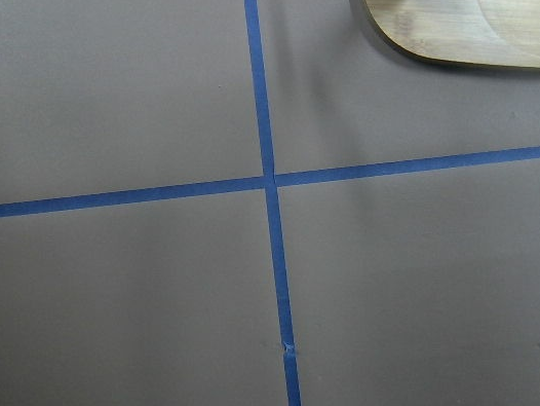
Along the camera's viewing axis, the spot at pixel <474, 295> is 391 mm out.
The distance from the spot at pixel <538, 199> to the spot at pixel <65, 238> is 380 mm.
The spot at pixel <474, 295> and the spot at pixel <316, 218> are 144 mm apart.
The z-distance from the camera to the spot at pixel <302, 227> is 379 mm.
The real-world distance between the spot at pixel <45, 102> and the spot at pixel <302, 227> is approximately 220 mm.
